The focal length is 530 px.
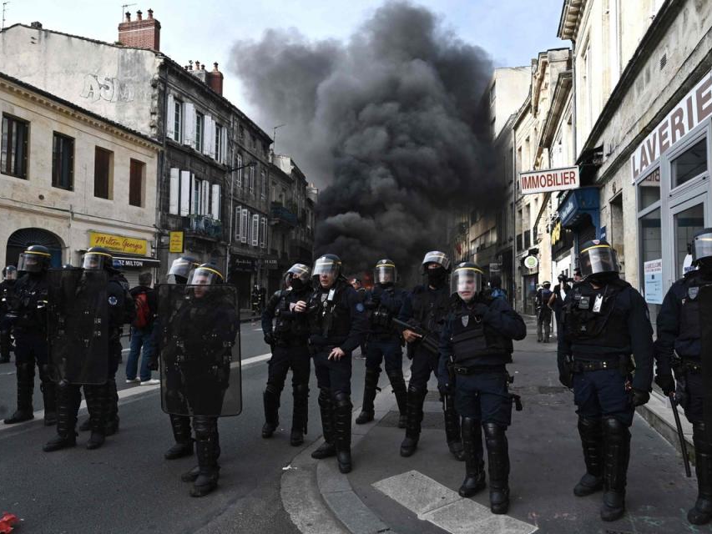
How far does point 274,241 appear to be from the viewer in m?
31.9

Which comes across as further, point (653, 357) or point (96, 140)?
point (96, 140)

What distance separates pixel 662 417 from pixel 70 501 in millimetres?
4366

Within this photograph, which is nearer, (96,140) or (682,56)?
(682,56)

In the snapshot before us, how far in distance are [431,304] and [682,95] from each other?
3794mm

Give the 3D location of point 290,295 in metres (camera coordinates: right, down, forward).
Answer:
(-0.52, 0.23, 4.21)

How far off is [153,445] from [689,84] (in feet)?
20.1

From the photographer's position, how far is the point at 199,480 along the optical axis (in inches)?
129

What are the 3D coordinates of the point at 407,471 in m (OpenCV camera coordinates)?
(0.35, 1.40, 3.60)

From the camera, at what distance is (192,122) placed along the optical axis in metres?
22.2

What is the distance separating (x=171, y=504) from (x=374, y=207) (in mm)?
14926

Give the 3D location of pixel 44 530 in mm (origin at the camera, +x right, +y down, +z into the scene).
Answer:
(-1617, 1368, 2742)

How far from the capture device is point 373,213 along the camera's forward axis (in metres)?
17.5

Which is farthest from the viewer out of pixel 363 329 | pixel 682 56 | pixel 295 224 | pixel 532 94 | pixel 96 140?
pixel 295 224

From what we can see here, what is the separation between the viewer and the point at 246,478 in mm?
3576

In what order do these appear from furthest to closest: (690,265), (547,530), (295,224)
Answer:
(295,224), (690,265), (547,530)

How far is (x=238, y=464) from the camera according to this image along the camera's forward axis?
3857mm

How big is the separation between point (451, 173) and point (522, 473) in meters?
17.8

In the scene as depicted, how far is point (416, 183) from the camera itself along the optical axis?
18.7m

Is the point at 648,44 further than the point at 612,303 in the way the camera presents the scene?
Yes

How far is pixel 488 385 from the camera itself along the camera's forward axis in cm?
309

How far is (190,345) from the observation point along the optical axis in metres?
3.42

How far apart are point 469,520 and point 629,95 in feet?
23.7
